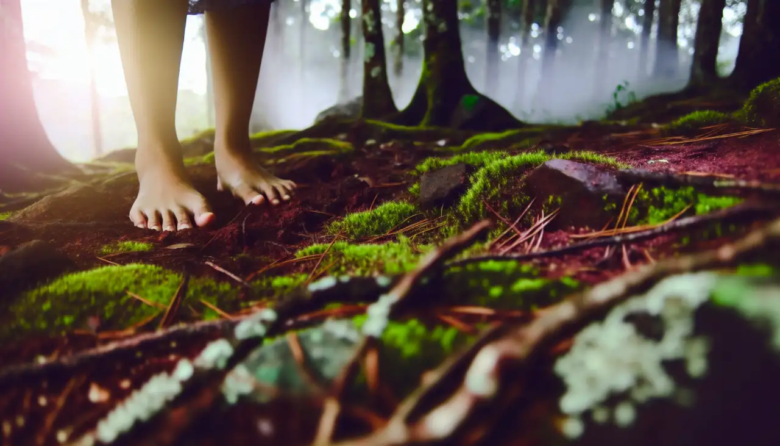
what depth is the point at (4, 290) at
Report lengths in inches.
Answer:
18.9 in
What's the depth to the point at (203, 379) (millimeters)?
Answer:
332 mm
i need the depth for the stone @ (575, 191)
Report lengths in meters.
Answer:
0.524 m
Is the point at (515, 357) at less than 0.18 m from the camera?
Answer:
No
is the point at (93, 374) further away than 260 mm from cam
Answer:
Yes
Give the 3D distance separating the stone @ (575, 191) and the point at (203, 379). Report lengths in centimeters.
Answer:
43.0 cm
